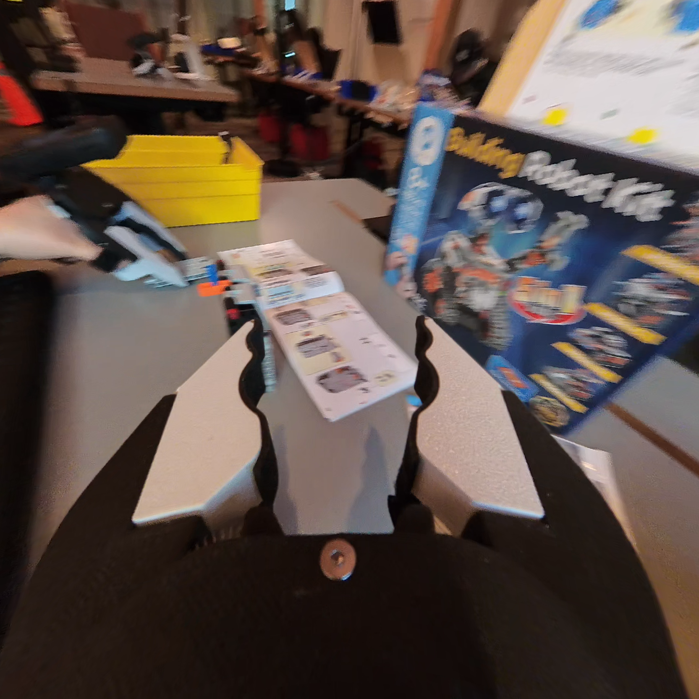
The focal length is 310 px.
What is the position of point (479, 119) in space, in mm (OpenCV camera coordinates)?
(119, -212, 282)

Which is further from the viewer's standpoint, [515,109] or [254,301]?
[515,109]

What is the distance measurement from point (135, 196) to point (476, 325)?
54.8 centimetres

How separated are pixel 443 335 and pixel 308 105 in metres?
3.709

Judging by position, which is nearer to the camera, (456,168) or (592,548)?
(592,548)

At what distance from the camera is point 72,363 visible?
1.000 feet

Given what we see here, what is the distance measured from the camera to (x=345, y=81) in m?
2.403

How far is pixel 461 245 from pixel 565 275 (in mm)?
112

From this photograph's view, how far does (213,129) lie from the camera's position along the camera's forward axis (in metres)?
4.146

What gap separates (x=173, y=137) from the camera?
60.5cm

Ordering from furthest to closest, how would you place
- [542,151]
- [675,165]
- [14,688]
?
[542,151]
[675,165]
[14,688]

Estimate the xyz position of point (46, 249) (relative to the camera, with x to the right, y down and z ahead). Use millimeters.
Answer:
(-323, -107, 319)

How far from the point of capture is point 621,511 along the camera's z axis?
0.856 feet

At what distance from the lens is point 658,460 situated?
30.4 centimetres

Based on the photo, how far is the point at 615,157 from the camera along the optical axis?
209 mm

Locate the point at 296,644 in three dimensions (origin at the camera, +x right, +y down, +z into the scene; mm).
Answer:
(-7, 40, 42)

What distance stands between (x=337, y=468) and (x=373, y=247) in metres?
0.430

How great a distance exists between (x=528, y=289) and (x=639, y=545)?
219 millimetres

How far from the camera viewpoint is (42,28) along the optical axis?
10.403 feet

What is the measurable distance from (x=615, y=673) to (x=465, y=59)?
3126mm

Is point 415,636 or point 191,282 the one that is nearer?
point 415,636

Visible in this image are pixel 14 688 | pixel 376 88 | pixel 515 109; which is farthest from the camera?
pixel 376 88

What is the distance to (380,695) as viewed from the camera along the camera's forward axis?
3.9cm
